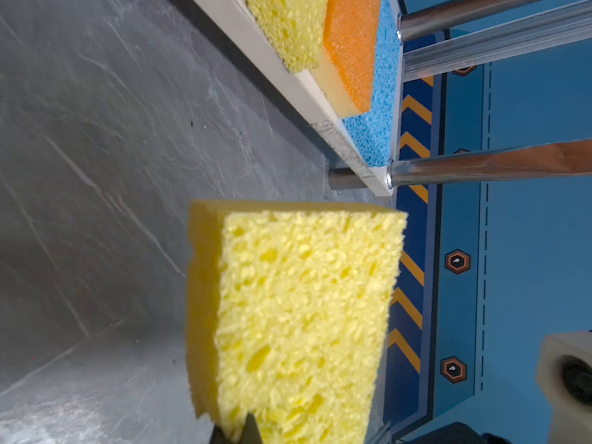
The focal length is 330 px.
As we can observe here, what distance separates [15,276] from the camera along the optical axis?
0.115 meters

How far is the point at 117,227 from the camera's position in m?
0.156

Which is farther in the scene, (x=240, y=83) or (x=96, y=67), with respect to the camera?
(x=240, y=83)

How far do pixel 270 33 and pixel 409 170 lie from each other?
25.2 cm

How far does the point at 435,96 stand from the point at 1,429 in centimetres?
88.1

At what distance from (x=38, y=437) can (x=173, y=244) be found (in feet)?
0.356

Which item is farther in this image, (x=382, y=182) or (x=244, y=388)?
(x=382, y=182)

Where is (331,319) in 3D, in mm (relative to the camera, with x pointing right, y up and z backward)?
(10, -28, -102)

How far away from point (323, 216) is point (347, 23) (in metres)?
0.152

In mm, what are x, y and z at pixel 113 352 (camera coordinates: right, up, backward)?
(-94, -63, -153)

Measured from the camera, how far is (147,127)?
0.573ft

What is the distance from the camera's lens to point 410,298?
0.749m

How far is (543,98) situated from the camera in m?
0.734

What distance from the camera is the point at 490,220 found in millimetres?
724

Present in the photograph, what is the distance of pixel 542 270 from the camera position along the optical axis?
680 mm

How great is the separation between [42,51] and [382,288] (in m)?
0.162

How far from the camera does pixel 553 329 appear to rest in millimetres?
659

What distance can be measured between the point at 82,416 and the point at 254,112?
0.222 m

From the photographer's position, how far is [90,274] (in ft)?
0.468

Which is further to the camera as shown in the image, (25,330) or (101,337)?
(101,337)

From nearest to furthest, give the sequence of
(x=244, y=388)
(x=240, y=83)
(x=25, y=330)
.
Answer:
(x=244, y=388) < (x=25, y=330) < (x=240, y=83)

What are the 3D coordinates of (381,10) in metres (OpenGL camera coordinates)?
(0.062, 0.151, -0.282)

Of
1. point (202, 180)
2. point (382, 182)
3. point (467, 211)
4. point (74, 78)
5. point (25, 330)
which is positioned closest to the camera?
point (25, 330)
